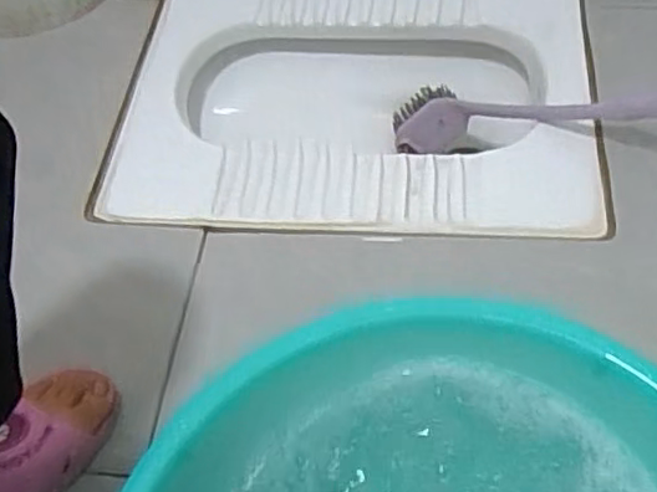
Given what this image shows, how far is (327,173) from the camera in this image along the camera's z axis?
86.7 cm

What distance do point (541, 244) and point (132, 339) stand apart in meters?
0.411

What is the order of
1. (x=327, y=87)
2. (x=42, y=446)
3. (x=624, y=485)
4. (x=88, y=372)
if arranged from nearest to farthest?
(x=624, y=485) < (x=42, y=446) < (x=88, y=372) < (x=327, y=87)

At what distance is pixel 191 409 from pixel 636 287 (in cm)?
44.6

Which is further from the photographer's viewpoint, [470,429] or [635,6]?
[635,6]

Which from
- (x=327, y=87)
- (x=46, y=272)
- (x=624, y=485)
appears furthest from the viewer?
(x=327, y=87)

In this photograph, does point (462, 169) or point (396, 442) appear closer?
point (396, 442)

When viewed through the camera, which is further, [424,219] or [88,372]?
[424,219]

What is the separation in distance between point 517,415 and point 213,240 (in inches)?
14.89

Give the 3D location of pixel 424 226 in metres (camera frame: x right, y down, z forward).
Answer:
(0.100, -0.021, 0.775)

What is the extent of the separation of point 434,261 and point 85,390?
350 mm

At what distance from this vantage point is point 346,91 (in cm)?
103.8

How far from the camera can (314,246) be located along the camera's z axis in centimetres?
78.7

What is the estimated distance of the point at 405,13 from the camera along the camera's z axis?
1034 mm

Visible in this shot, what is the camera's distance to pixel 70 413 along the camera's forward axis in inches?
26.83

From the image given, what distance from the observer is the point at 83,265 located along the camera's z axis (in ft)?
2.595

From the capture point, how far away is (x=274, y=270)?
0.799m

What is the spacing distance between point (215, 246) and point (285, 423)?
27.1cm

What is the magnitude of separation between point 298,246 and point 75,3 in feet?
1.474

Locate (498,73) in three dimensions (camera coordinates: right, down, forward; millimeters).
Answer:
(225, -228, 978)

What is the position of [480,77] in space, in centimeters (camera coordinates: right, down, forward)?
(20.3, -22.5, 98.4)

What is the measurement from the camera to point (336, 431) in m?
0.572

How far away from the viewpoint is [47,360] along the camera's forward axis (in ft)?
2.413
